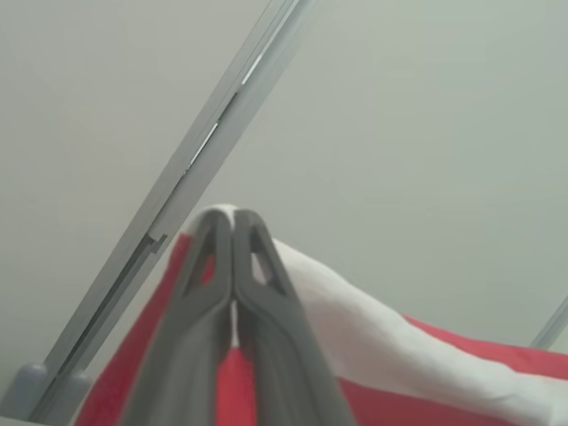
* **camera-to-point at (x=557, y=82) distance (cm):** 91.5
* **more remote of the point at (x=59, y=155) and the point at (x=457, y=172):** point at (x=457, y=172)
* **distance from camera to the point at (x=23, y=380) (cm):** 66.9
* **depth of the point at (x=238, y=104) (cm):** 68.8
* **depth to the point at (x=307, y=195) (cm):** 79.0
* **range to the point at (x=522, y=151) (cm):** 95.1
